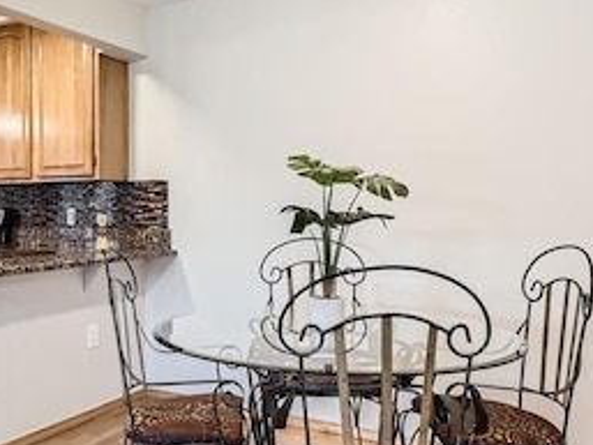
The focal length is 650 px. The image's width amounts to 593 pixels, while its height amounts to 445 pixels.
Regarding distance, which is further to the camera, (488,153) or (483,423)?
(488,153)

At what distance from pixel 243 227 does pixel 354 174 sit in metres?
1.23

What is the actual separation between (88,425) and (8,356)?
0.67m

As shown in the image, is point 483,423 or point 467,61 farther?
point 467,61

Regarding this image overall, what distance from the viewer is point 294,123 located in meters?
3.40

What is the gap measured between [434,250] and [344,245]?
0.40 metres

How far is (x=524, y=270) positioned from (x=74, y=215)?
257cm

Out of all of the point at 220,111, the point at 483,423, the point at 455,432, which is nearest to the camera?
the point at 483,423

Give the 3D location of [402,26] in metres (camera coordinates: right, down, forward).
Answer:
(0.47, -0.92, 3.17)

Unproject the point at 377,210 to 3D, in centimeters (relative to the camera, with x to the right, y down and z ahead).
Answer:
(35, -6, 321)

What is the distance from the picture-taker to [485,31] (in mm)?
3024

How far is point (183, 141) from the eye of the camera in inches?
144

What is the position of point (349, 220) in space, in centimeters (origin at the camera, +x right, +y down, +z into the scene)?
(17, -1, 241)

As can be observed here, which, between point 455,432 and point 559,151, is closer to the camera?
point 455,432

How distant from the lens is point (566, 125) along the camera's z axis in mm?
2909

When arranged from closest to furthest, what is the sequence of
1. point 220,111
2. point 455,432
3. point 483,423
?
point 483,423 → point 455,432 → point 220,111

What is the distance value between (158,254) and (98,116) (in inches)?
33.6

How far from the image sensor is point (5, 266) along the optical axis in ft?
8.38

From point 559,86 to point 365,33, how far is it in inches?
34.7

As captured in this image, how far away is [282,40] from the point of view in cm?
342

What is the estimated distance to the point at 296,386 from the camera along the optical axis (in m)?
2.14

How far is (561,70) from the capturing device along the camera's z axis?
2910 mm

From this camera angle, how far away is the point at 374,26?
322cm
